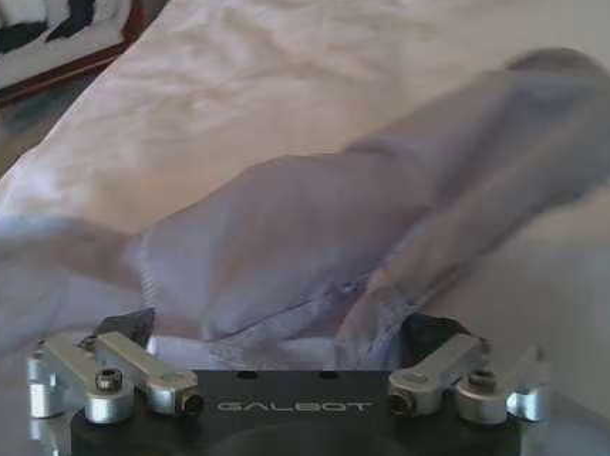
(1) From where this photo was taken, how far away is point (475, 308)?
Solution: ~26.9 centimeters.
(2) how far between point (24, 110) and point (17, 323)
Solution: ~380.6 centimeters.
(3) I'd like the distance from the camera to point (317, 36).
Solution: ~61.0 centimeters.
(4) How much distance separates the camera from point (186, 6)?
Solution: ~103.8 centimeters.
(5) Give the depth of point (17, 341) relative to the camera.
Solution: ~29.4 centimeters.
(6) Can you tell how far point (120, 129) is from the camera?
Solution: ~58.9 centimeters.
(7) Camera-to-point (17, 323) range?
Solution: ~29.4 centimeters.
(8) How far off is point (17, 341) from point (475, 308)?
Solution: ~23.8 centimeters.
